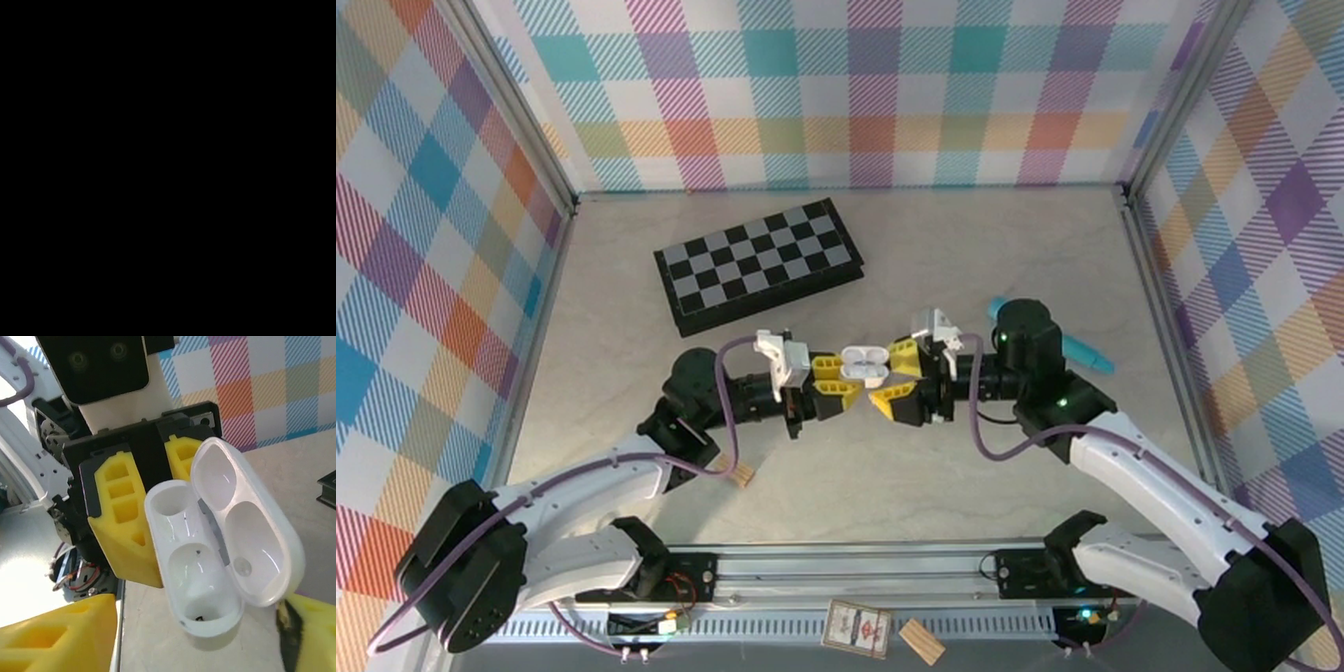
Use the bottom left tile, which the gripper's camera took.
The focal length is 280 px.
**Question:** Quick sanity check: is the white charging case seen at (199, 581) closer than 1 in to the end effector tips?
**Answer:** yes

